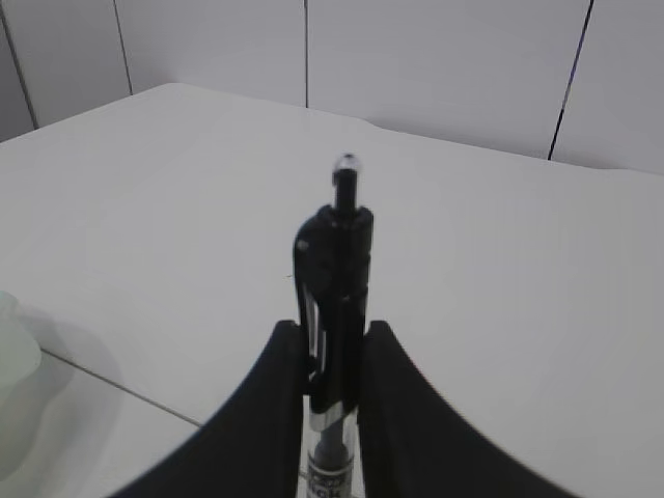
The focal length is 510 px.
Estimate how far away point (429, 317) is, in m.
0.428
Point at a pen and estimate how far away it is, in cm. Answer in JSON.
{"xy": [333, 241], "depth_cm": 10.1}
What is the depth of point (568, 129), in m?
0.700
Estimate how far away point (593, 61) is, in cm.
64.7
